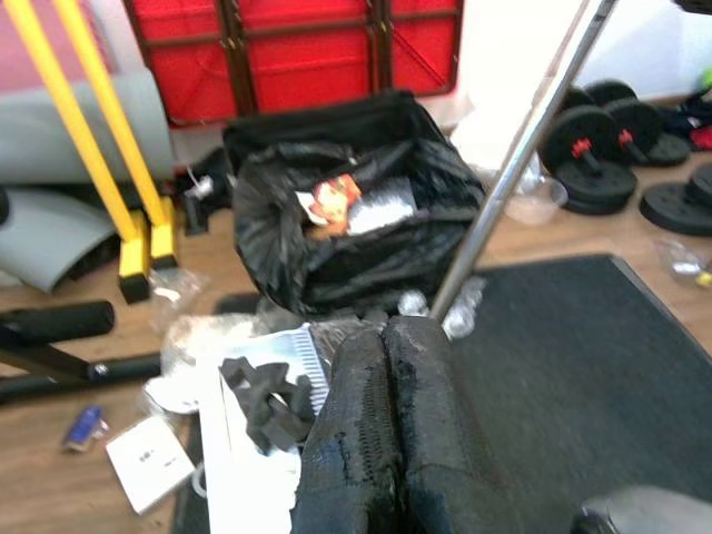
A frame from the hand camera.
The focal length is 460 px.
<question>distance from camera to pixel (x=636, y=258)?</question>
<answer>42.4 in</answer>
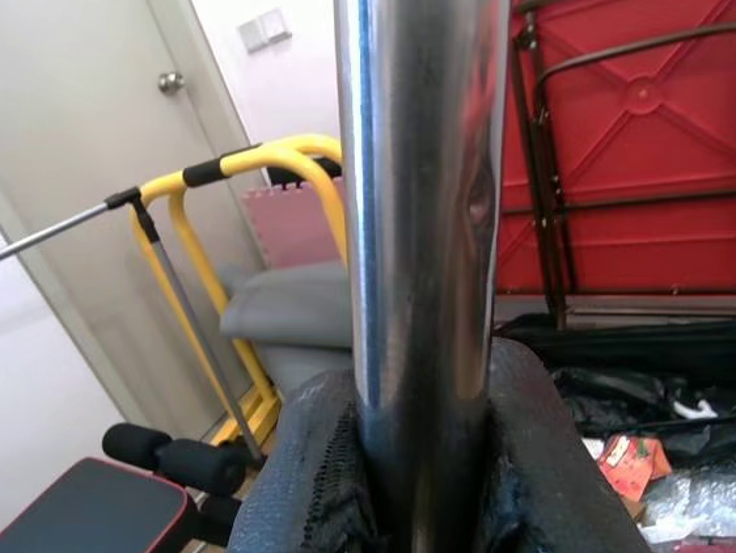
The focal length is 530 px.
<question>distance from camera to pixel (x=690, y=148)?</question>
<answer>38.9 in</answer>
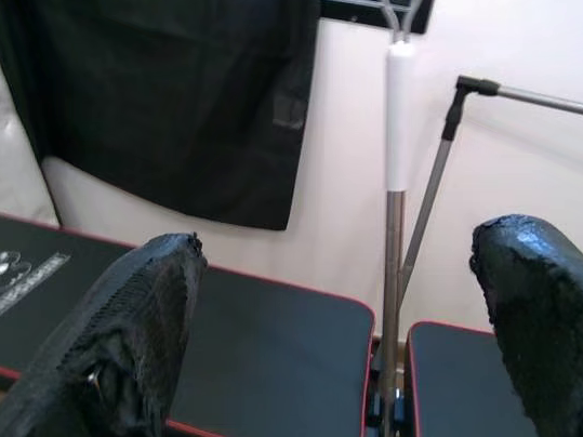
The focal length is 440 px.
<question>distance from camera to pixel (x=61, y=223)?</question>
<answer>48.0 in</answer>
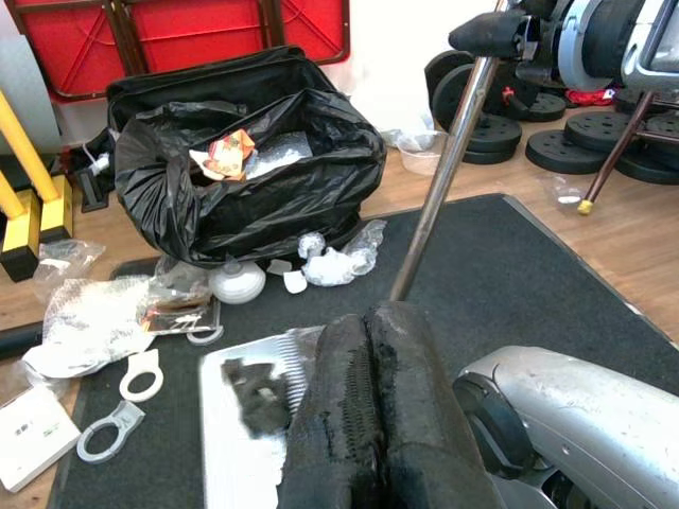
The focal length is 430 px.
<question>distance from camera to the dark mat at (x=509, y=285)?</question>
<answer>33.0 in</answer>
